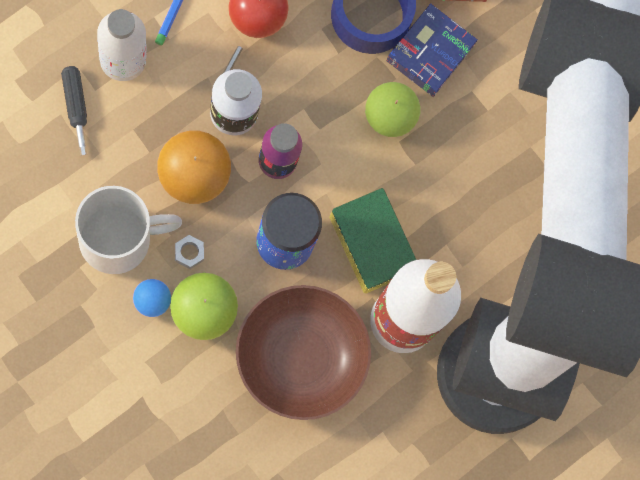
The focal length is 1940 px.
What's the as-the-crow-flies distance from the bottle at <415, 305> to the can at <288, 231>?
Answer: roughly 0.19 m
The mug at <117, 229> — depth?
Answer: roughly 2.22 m
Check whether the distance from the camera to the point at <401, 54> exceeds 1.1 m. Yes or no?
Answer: yes
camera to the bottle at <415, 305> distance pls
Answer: roughly 2.01 m
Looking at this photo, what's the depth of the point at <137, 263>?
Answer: roughly 2.20 m
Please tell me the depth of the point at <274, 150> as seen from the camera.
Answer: roughly 2.15 m
